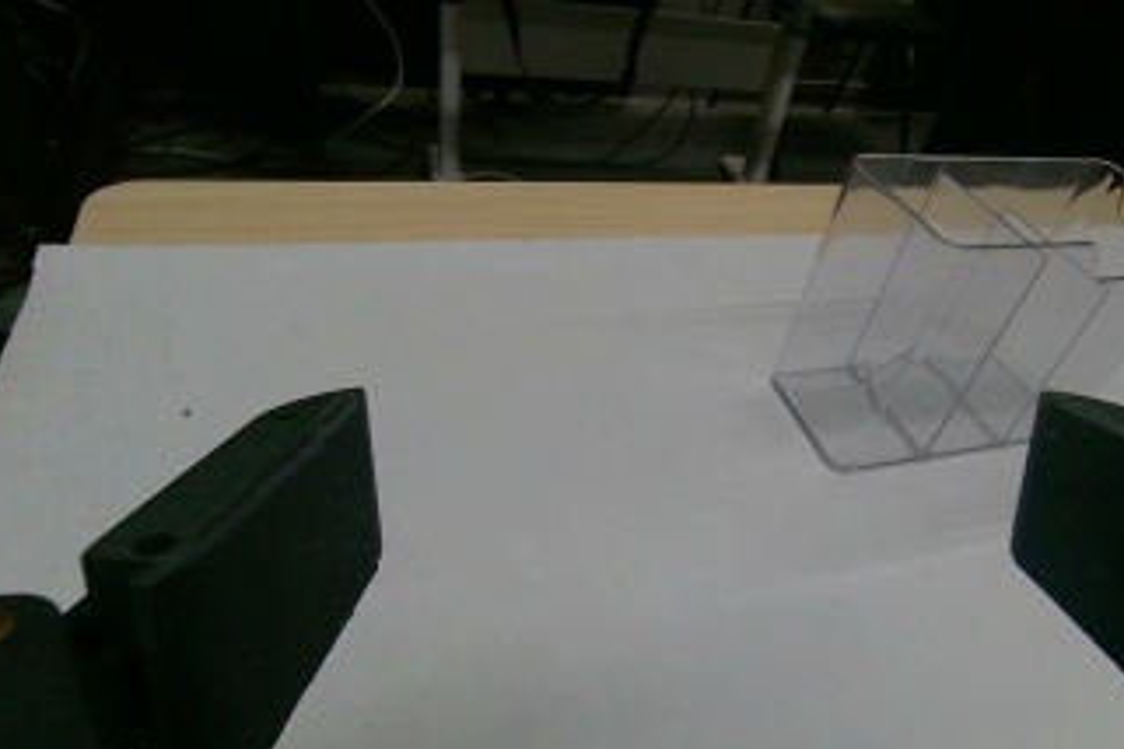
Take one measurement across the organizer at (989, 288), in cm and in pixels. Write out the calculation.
Real size: about 11.0 cm
Opposite edges: (979, 445), (985, 158)
Size in the image = sqrt((985 - 979)^2 + (445 - 158)^2) = 287 px
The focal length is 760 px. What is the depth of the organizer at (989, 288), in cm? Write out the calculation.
Depth = focal length * real size / size in the image = 760 * 11.0 / 287 = 29.1 cm
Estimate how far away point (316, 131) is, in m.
1.414
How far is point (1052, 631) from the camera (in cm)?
25.4
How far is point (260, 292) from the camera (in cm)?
31.2
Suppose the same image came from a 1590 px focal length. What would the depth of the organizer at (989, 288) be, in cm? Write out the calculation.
Depth = focal length * real size / size in the image = 1590 * 11.0 / 287 = 60.9 cm
